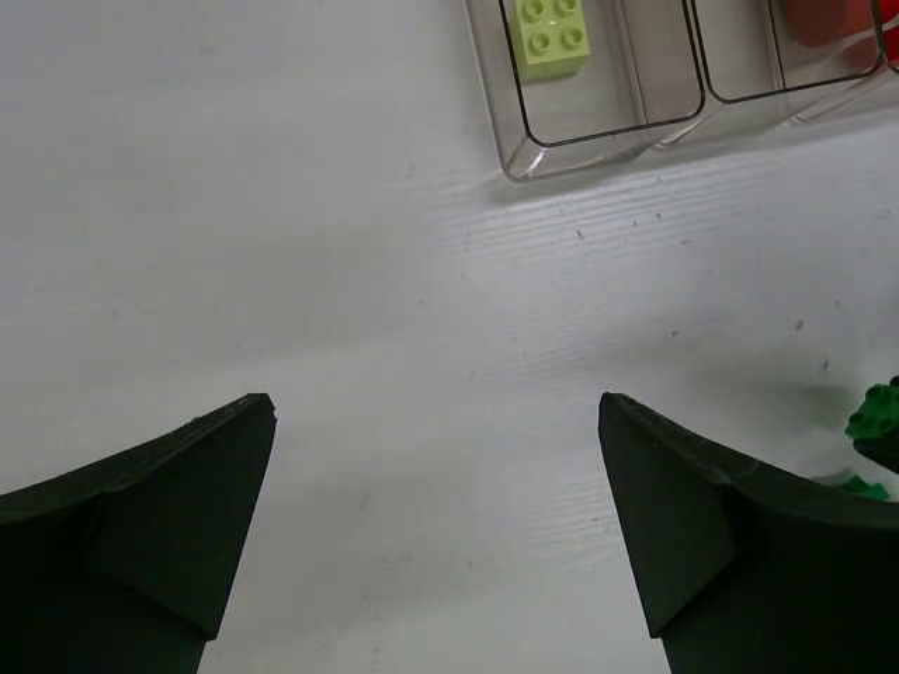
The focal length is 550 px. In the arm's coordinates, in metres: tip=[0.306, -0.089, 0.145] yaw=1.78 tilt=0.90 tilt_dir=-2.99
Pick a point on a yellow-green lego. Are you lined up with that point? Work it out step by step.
Yellow-green lego: at (552, 28)
Spot straight below the gripper: (426, 379)
Error right in the image: about 0.061 m
Error up in the image: about 0.168 m
Image right, in the arm's axes = (cos(yaw), sin(yaw)) = (cos(1.78), sin(1.78)) = (-0.208, 0.978)
Image up, in the arm's axes = (-sin(yaw), cos(yaw)) = (-0.978, -0.208)
Move = error right * image right + error up * image up = 0.061 * (-0.208, 0.978) + 0.168 * (-0.978, -0.208) = (-0.177, 0.025) m
New position = tip + move = (0.306, -0.089) + (-0.177, 0.025) = (0.129, -0.064) m
Distance to move = sqrt((-0.177)^2 + 0.025^2) = 0.179 m
Lined up (within 0.02 m)? 0.179 >= 0.02, so no
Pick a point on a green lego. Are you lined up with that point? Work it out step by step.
Green lego: at (878, 414)
Spot straight below the gripper: (426, 379)
Error right in the image: about 0.225 m
Error up in the image: about -0.020 m
Image right, in the arm's axes = (cos(yaw), sin(yaw)) = (cos(1.78), sin(1.78)) = (-0.208, 0.978)
Image up, in the arm's axes = (-sin(yaw), cos(yaw)) = (-0.978, -0.208)
Move = error right * image right + error up * image up = 0.225 * (-0.208, 0.978) + (-0.020) * (-0.978, -0.208) = (-0.027, 0.224) m
New position = tip + move = (0.306, -0.089) + (-0.027, 0.224) = (0.279, 0.135) m
Distance to move = sqrt((-0.027)^2 + 0.224^2) = 0.226 m
Lined up (within 0.02 m)? 0.226 >= 0.02, so no
